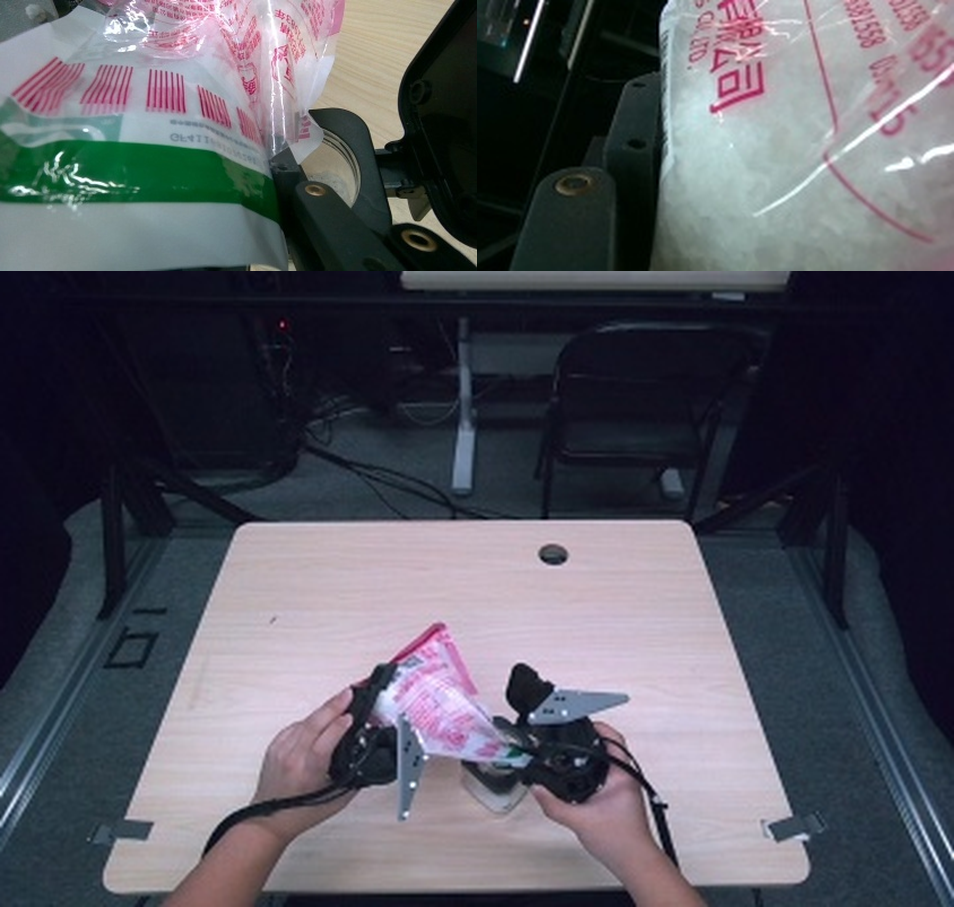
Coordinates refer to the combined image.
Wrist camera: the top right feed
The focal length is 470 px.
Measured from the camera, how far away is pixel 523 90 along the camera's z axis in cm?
161.1

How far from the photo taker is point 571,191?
74 millimetres

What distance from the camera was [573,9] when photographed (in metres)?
1.564

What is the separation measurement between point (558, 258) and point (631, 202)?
0.024 m

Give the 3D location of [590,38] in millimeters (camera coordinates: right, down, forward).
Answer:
(-326, -255, 1207)

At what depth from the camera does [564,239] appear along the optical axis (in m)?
0.063

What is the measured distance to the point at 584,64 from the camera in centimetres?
119.6

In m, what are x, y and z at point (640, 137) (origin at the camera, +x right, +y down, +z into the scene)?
(-0.014, 0.000, 0.090)

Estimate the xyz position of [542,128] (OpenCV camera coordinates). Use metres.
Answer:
(-0.616, -0.024, 1.657)

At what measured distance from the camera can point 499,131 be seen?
1.635 meters

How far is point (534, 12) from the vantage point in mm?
1571

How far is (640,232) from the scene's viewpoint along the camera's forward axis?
8.3 centimetres

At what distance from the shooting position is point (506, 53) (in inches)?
61.75
